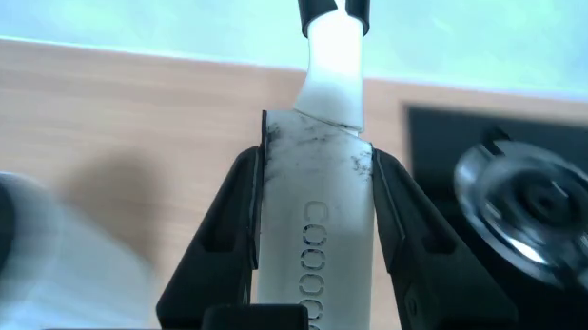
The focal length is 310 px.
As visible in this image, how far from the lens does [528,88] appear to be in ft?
1.841

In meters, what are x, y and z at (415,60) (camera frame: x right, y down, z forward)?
(0.214, -0.185, 0.548)

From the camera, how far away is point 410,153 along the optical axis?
0.514 metres

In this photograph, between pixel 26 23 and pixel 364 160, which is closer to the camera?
pixel 364 160

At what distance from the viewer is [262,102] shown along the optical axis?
0.580m

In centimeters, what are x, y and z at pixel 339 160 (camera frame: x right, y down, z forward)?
(1.9, -0.2, 12.9)

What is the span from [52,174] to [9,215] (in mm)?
310

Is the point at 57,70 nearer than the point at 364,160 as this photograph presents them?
No

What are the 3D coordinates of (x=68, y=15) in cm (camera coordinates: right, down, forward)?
(-41.5, -27.6, 57.2)

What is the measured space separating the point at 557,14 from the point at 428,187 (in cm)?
32.0

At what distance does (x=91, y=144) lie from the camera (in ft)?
1.749

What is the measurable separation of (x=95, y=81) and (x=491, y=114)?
0.766 metres

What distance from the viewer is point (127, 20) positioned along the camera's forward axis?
1.847 feet

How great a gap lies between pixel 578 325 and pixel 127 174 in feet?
2.093

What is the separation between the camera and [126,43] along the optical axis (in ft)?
1.976

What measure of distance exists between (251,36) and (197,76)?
141 millimetres

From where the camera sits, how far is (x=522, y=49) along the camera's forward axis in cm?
50.8

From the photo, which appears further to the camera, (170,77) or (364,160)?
(170,77)

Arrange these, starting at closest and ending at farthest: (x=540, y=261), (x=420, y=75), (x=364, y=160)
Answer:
(x=364, y=160), (x=540, y=261), (x=420, y=75)

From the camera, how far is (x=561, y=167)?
45.6 centimetres

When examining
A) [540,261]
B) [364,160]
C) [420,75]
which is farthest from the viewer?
[420,75]

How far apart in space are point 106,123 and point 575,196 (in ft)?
2.475

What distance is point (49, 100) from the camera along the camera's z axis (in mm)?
605
